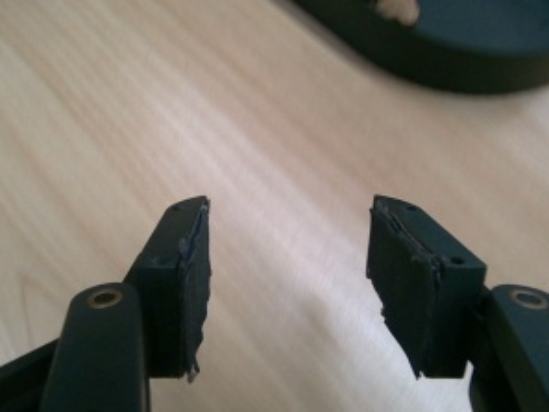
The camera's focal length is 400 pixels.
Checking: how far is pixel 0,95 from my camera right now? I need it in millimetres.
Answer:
191 millimetres
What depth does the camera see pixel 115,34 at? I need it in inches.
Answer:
8.2 inches
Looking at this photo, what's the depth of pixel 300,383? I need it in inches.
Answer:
5.7 inches
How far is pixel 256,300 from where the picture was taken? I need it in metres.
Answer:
0.155 metres
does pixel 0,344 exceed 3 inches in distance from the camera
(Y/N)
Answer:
Y
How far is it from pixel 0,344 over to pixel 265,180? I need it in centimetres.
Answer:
12.2 centimetres
